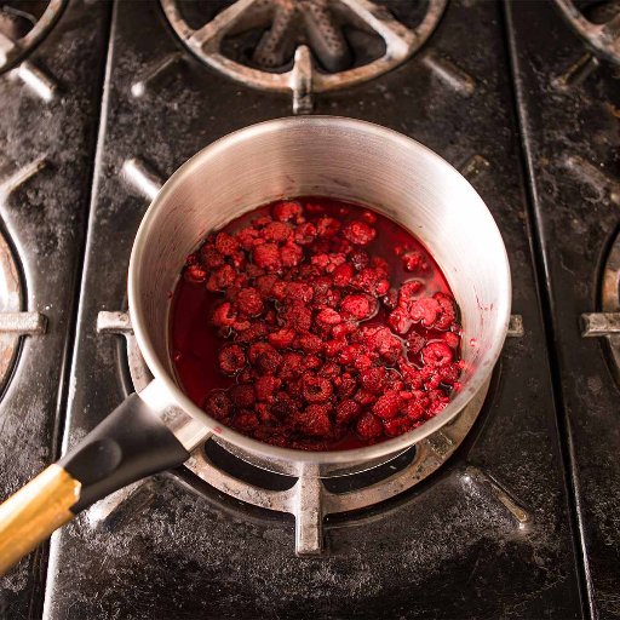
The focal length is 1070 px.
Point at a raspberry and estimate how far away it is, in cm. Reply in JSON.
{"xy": [445, 311], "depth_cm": 54.0}
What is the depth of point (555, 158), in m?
0.580
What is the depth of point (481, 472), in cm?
51.6
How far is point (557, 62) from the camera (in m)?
0.604
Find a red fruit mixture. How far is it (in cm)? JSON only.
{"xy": [315, 326], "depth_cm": 53.8}
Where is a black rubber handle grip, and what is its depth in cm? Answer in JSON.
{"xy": [121, 452], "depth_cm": 43.4}
